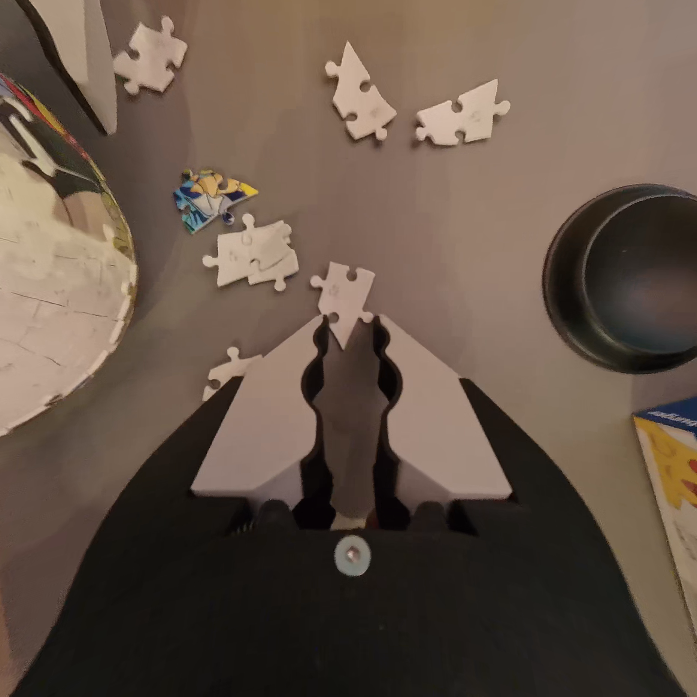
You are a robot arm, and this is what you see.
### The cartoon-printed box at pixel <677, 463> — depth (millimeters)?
130 millimeters

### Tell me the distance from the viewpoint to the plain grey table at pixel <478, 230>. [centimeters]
15.1 centimeters

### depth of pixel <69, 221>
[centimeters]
9.0 centimeters

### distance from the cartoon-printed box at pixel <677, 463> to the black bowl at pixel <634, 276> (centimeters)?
8.4 centimeters

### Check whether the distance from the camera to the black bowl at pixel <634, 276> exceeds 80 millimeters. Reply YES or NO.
YES

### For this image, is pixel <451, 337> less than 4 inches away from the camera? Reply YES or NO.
NO

